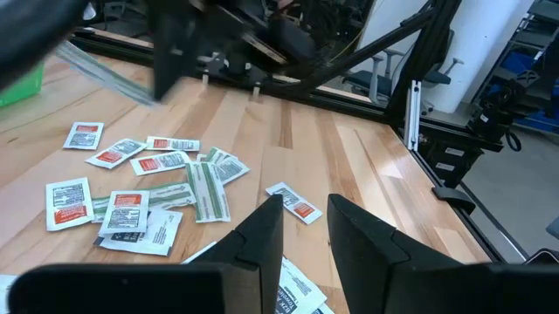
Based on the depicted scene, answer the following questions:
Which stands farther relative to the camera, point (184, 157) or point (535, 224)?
point (535, 224)

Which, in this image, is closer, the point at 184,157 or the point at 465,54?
the point at 184,157

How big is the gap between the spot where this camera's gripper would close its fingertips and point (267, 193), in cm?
21.6

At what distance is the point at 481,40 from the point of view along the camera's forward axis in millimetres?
3321

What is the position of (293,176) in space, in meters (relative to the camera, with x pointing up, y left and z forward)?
(-0.022, -0.015, 0.364)

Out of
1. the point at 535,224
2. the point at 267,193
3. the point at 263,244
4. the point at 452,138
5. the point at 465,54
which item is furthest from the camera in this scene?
the point at 465,54

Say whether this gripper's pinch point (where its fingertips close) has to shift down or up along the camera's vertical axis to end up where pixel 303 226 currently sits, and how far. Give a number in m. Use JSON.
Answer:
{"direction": "down", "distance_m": 0.049}

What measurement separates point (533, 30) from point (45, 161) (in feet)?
15.867

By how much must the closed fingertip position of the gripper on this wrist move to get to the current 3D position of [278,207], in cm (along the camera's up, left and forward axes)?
(0.4, 1.1, -1.7)

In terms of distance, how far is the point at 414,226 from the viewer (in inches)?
13.24

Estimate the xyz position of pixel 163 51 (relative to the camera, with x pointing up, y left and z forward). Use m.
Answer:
(0.078, 0.084, 0.201)

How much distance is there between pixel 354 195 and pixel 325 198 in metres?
0.045

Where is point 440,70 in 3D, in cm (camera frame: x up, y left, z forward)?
(114.7, -203.9, 359.0)

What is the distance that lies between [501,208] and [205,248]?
2.421 m

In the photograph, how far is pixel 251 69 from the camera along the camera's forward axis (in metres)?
0.618

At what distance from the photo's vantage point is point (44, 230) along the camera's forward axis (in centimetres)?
21.6

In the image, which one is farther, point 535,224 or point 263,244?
point 535,224

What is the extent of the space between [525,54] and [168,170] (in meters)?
4.716

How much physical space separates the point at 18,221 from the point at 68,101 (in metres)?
0.229

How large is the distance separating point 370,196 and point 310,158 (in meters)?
0.101

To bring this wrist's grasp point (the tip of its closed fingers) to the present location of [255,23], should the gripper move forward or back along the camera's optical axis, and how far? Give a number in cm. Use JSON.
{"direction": "forward", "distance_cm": 10.9}

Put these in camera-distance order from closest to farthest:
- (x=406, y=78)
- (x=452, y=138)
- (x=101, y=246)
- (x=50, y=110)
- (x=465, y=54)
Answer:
(x=101, y=246), (x=50, y=110), (x=406, y=78), (x=452, y=138), (x=465, y=54)

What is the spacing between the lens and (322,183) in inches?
14.44

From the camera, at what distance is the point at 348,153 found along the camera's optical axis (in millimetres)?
462

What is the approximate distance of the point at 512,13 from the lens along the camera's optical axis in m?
3.192

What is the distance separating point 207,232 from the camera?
0.254 m

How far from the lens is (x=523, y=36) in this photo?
11.369 ft
